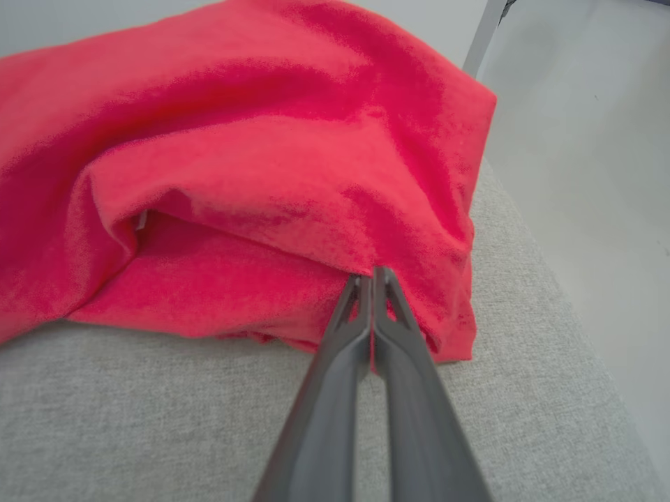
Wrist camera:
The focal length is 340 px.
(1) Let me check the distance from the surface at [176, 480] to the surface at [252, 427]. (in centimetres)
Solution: 2.6 centimetres
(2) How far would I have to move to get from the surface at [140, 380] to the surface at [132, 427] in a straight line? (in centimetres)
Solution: 1.4 centimetres
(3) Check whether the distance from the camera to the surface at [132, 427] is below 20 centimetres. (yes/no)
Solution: Yes
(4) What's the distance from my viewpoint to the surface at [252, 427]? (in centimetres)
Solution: 11.3 centimetres
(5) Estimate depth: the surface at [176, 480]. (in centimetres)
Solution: 10.5 centimetres
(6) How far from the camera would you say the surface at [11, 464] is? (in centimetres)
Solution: 10.0 centimetres
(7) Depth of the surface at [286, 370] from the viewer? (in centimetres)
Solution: 12.0 centimetres
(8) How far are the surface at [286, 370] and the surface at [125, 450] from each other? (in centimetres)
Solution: 5.3 centimetres
